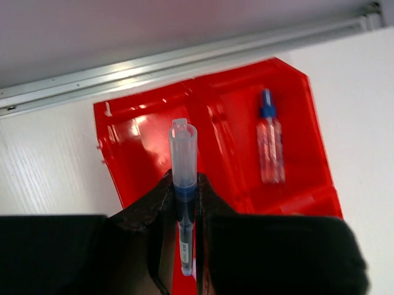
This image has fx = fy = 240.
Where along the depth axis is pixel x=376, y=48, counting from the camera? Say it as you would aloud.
Forty centimetres
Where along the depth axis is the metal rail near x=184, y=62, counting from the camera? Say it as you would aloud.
Thirty-three centimetres
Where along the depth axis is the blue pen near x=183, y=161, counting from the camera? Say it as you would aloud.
Eleven centimetres
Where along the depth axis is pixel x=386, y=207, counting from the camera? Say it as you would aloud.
Forty-two centimetres
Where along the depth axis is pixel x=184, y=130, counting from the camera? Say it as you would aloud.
Ten centimetres
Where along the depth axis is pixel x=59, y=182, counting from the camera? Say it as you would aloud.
Twenty-nine centimetres
